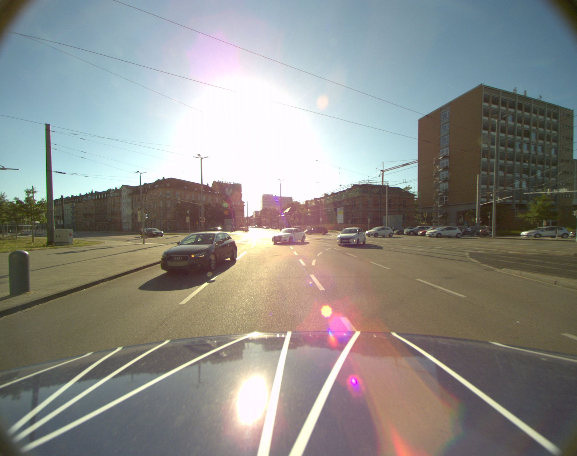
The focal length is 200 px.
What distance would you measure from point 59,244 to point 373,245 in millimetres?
26436

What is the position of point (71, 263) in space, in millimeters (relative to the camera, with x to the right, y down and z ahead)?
(-10844, 1628, 10066)

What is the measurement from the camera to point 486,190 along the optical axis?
179ft

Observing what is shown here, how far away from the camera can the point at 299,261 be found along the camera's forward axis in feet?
31.8

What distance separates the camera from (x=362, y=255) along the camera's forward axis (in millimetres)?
11796

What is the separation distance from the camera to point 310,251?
13.5 m

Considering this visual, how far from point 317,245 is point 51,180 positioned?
2323 centimetres

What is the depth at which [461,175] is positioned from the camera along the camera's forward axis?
57.4 m

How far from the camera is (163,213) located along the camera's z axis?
70105 mm

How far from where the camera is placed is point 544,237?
24.8m

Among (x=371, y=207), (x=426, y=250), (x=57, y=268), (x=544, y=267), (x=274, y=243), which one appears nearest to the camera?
(x=544, y=267)

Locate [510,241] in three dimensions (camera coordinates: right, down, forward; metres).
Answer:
(22.12, 1.09, 20.26)

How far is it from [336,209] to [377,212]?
1649 cm

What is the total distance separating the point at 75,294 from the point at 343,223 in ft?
186

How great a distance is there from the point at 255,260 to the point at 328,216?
70.1 meters

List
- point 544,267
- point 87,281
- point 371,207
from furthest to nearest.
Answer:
point 371,207 → point 544,267 → point 87,281

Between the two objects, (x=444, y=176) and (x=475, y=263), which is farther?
(x=444, y=176)

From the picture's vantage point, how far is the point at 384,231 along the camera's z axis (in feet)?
93.7

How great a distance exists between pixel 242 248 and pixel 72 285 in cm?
1018

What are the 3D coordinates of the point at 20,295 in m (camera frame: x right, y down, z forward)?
(-6.16, 1.49, 4.64)

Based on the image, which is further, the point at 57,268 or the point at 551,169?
the point at 551,169

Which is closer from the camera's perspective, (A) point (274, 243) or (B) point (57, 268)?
(B) point (57, 268)

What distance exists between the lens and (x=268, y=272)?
7510 millimetres
